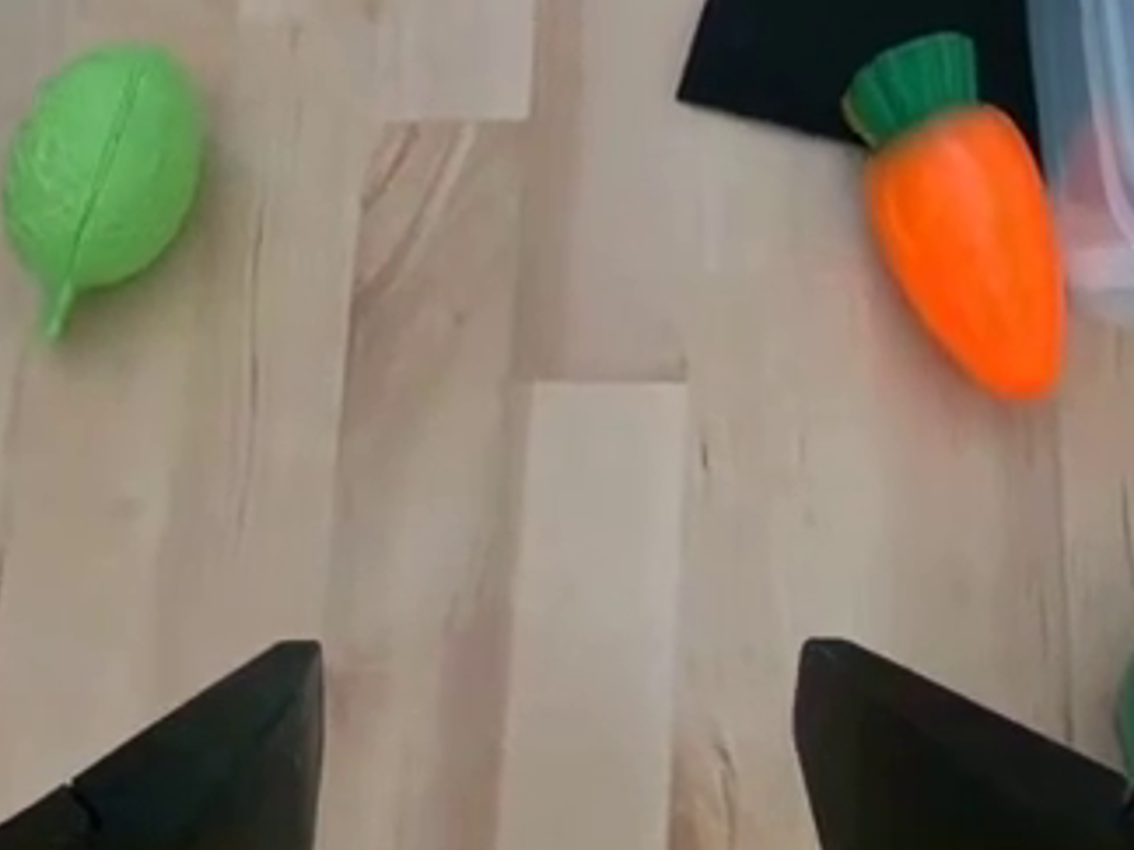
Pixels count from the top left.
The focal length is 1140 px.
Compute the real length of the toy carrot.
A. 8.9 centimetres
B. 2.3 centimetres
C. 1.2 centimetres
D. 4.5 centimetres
A. 8.9 centimetres
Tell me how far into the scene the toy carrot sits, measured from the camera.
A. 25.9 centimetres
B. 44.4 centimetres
A. 25.9 centimetres
